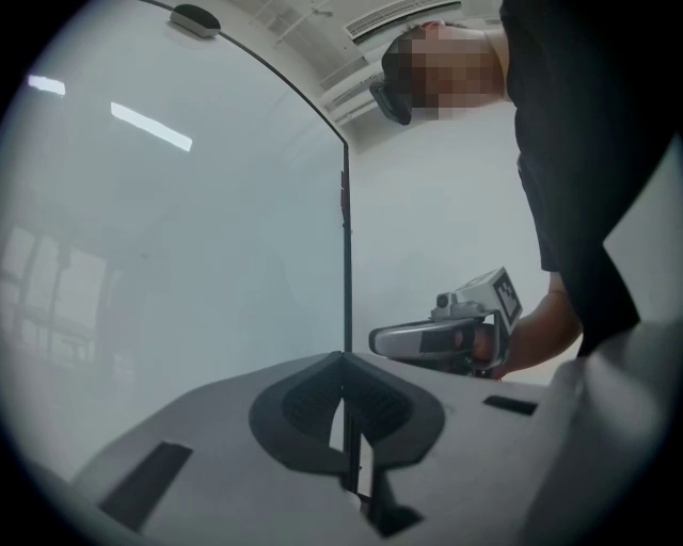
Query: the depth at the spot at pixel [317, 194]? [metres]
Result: 0.288
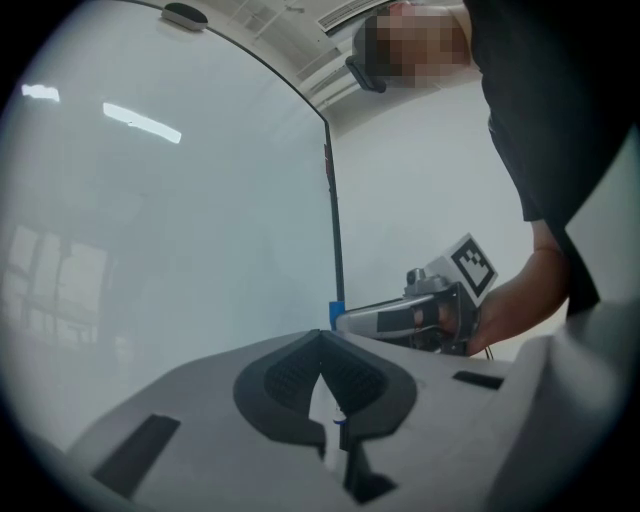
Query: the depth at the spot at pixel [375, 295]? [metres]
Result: 0.749
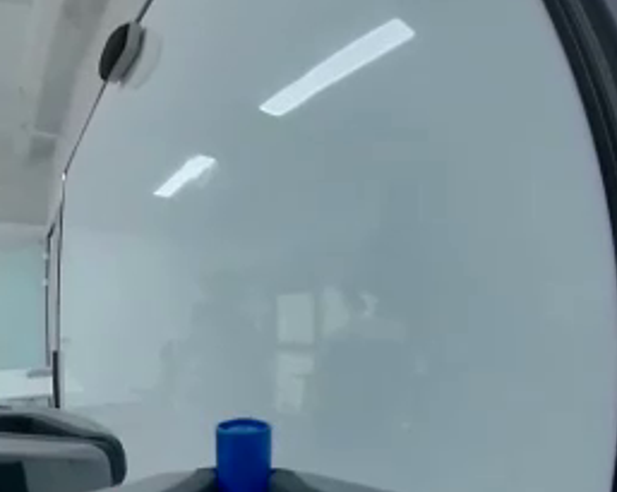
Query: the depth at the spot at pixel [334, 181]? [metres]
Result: 0.211
